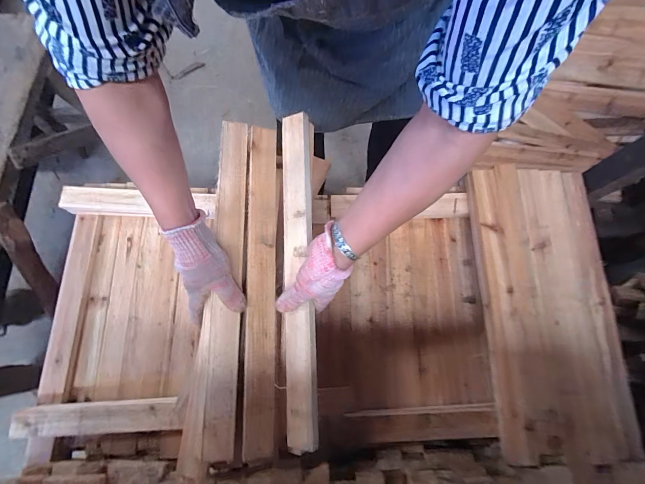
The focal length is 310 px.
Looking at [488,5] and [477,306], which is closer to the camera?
[488,5]

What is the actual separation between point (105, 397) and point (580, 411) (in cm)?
81.5

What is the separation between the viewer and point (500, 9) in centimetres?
18.8

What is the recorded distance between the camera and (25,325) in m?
0.96

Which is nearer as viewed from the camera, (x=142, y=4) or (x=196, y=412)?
(x=142, y=4)

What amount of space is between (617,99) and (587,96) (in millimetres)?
75

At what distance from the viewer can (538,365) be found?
21.08 inches

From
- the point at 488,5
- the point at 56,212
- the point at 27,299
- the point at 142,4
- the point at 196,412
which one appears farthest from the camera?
the point at 56,212

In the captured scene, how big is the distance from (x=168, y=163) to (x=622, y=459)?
802 millimetres

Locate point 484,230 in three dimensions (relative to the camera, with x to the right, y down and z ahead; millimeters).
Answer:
(308, -22, 593)

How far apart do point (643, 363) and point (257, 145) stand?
3.651 ft

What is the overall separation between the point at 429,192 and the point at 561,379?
0.45 metres

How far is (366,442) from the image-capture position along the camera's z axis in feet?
1.81

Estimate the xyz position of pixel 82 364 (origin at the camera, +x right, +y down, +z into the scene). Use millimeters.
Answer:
(-433, 221, 565)

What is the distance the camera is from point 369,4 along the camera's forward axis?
0.25 m

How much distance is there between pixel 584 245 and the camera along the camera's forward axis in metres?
0.58

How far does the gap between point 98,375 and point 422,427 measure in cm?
58.5

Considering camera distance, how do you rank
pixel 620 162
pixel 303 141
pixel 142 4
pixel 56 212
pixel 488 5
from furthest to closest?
pixel 56 212
pixel 620 162
pixel 303 141
pixel 142 4
pixel 488 5

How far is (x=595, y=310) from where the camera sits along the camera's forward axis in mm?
558

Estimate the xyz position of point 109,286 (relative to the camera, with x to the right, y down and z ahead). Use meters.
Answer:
(-0.411, 0.086, 0.604)

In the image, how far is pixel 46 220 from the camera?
1.06 m

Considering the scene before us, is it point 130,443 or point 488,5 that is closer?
point 488,5

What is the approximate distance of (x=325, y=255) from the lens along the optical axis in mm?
404
